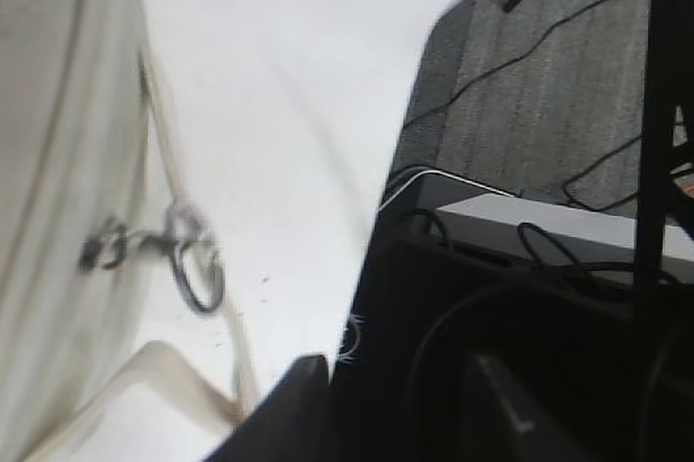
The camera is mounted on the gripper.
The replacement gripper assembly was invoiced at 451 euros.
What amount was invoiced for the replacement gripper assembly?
The replacement gripper assembly was invoiced at 451 euros.
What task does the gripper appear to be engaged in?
Apparently handling a fabric-like item
Gripper needs to go left or right to reach the spot at <193, 265>?
left
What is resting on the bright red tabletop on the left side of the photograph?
The surface is white rather than red, and a pale beige, fabric-like item with a cord or strap rests on it.
I need the approach-axis distance from the fingertips to the spot at <193, 265>. I need it in centimeters. Number only.
12.3
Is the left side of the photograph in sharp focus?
No, the left side of the photograph is noticeably blurred.
